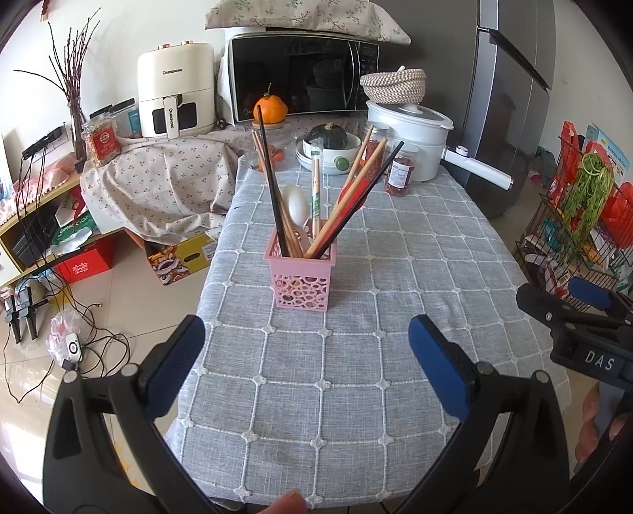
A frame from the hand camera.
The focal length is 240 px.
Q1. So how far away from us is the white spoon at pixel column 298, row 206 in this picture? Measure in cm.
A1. 28.1 cm.

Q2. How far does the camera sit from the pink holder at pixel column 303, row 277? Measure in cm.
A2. 27.1 cm.

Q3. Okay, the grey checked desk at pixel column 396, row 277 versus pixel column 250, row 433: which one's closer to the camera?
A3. Pixel column 250, row 433.

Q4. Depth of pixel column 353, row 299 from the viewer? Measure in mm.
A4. 331 mm.

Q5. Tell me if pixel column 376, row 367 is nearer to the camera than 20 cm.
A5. No.

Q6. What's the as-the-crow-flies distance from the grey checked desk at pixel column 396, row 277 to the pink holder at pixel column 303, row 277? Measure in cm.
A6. 16.8 cm.

